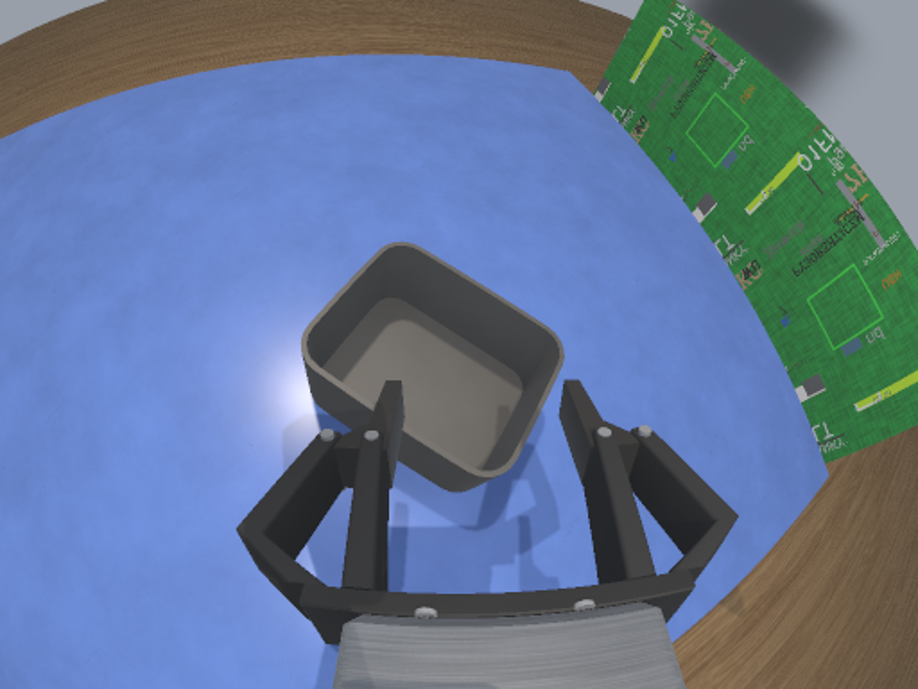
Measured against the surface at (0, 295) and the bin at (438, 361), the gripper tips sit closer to the bin.
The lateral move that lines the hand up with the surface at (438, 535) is 2.2 centimetres left.
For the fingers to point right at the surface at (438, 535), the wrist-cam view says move down.
